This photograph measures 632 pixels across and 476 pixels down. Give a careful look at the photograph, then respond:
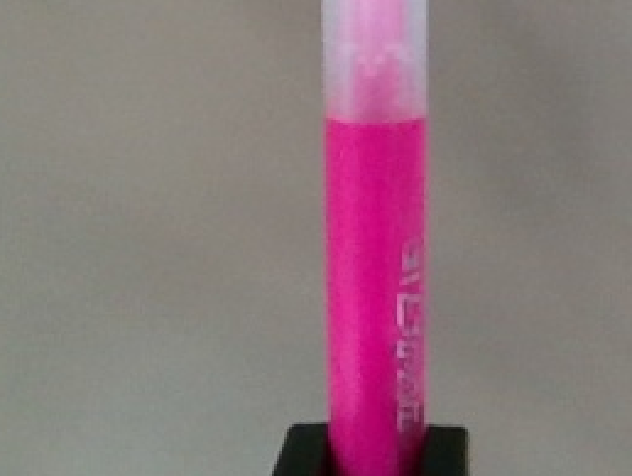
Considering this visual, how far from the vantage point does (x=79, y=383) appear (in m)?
0.43

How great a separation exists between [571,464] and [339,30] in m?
0.35

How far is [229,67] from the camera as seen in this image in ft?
1.09

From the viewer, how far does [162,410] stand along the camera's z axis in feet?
1.43

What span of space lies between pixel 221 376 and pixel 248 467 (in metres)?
0.06

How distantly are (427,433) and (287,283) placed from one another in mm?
233

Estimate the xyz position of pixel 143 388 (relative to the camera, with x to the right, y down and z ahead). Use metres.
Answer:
(-0.072, 0.064, 0.429)

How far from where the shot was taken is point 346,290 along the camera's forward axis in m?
0.14

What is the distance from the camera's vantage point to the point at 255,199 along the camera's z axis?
14.33 inches

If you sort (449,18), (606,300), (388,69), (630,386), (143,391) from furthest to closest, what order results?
1. (143,391)
2. (630,386)
3. (606,300)
4. (449,18)
5. (388,69)

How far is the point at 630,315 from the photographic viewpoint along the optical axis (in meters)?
0.38

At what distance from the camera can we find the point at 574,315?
15.07 inches

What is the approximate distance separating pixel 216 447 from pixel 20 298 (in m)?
0.11

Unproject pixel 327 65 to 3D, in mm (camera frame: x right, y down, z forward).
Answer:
(2, -25, 135)

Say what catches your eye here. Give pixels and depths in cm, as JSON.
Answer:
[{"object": "magenta pen", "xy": [376, 258], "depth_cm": 13.6}]

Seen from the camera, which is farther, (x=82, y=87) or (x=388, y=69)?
(x=82, y=87)

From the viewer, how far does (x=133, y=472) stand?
462 millimetres

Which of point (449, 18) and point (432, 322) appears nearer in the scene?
point (449, 18)
